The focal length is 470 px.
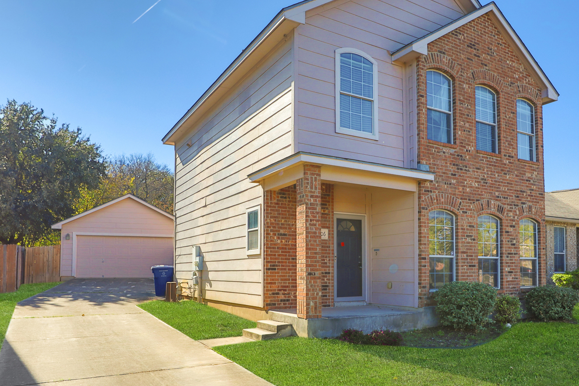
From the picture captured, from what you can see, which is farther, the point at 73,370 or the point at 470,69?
the point at 470,69

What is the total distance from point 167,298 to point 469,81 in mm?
10841

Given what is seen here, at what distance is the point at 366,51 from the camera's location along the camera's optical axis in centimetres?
1037

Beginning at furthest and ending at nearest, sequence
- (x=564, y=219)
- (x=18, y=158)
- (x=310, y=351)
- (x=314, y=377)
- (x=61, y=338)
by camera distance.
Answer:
(x=18, y=158) → (x=564, y=219) → (x=61, y=338) → (x=310, y=351) → (x=314, y=377)

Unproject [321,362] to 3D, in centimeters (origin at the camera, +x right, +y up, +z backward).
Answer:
(47, -249, -682)

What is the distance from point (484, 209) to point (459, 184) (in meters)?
1.09

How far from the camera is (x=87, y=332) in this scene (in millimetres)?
9574

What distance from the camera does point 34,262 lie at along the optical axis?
70.0 feet

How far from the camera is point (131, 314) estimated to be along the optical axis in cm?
1197

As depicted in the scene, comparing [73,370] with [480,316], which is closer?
[73,370]

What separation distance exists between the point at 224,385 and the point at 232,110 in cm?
817

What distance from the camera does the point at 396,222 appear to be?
1061cm

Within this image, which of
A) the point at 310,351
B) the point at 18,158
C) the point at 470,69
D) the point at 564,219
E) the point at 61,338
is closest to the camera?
the point at 310,351

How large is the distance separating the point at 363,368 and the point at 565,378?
2820mm

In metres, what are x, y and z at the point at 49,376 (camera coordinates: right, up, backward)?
(-3.18, -2.44, -6.47)

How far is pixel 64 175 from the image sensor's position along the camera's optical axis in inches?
1144

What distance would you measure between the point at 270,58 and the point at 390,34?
9.48 feet

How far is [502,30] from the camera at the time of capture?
39.8ft

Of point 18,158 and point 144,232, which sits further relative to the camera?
point 18,158

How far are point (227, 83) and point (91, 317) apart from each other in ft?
21.8

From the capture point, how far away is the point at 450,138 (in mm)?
11044

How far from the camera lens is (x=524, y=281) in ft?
39.5

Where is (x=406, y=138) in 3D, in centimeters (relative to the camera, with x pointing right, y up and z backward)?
(270, 126, -1059)
